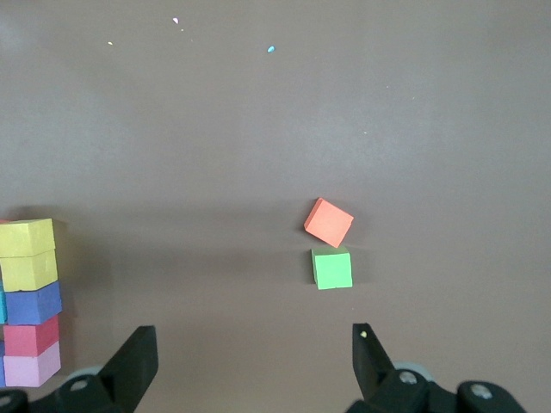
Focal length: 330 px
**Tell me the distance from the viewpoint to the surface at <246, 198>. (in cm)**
Around 61.1 cm

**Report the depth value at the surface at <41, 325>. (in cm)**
Around 60.7 cm

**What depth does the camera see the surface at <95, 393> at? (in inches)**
Around 3.9 in

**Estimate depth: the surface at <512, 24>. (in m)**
Around 0.557 m

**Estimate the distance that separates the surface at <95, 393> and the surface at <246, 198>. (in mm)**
Around 517 mm

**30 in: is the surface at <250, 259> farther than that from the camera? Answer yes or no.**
No

